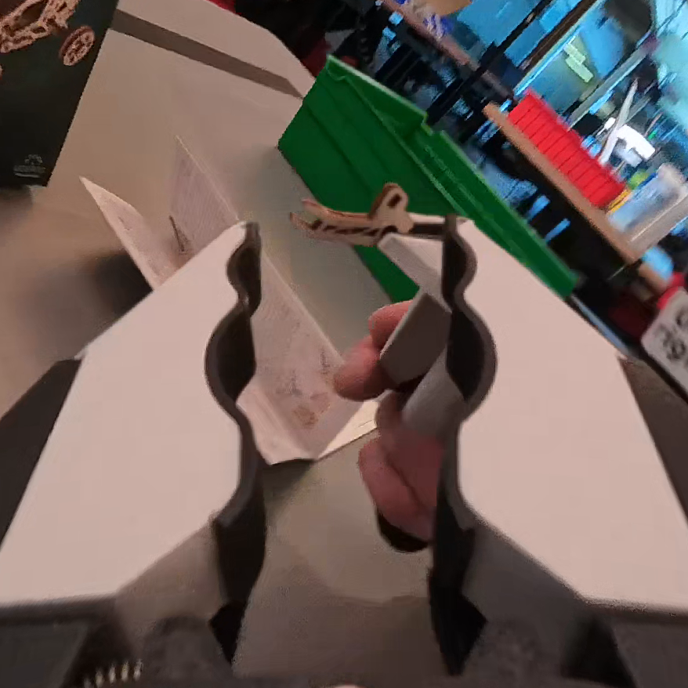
Give me the depth of point (438, 429). Measure in mm. No need to be exact. Number only. 205
For this image, determine the depth of point (665, 220). Measure in mm. No need to be exact. Number only. 1865
Estimate depth: point (5, 494). Measure in mm. No need to be exact. Number only. 75
how far away is point (21, 409) from the camera in this shot
Measure in mm. No need to be exact. Number only. 86
What's the 3D distance point (19, 682) to point (5, 494) in mm? No need to be exact. Number only. 23
Tell me how far into the scene point (107, 324) sits, measured from the camera. Measure in mm. No need to be exact. Number only. 307
what is distance of point (544, 422) to the camera
Measure in mm. No need to be exact. Number only. 83
How far into the scene is point (19, 682), counting from the camera in mm? No need to be exact. Number only. 59
